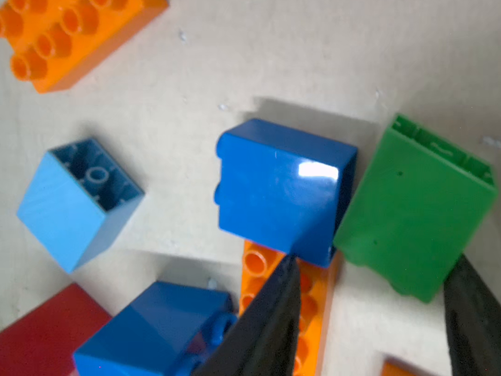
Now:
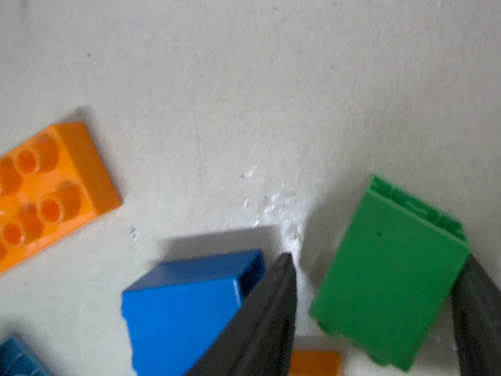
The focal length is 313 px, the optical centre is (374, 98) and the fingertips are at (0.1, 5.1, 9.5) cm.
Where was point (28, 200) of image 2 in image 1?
out of view
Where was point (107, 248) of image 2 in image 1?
[159, 54]
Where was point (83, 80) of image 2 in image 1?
out of view
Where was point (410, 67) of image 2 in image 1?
out of view
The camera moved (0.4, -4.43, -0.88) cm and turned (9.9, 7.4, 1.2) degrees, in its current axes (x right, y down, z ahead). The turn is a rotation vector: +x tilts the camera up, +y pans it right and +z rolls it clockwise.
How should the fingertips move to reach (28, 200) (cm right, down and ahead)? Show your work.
Same point in image 1: out of view, so can't triangulate
Estimated depth ≈ 10.2 cm
Right of the camera ≈ -11.3 cm
Down from the camera ≈ 3.1 cm
Offset = (right, down, depth) − fingertips = (-11.3, 3.1, 10.2) − (0.1, 5.1, 9.5) = (-11.4, -2.0, 0.7) cm
Between the fingers? no
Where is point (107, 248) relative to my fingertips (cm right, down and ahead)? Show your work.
Same point in image 1: (159, 54)
Lens distortion: small, but non-square pixels can throw off triangulation
Estimated depth ≈ 11.1 cm
Right of the camera ≈ -9.5 cm
Down from the camera ≈ 5.0 cm
Offset = (right, down, depth) − fingertips = (-9.5, 5.0, 11.1) − (0.1, 5.1, 9.5) = (-9.6, -0.1, 1.6) cm
Between the fingers? no
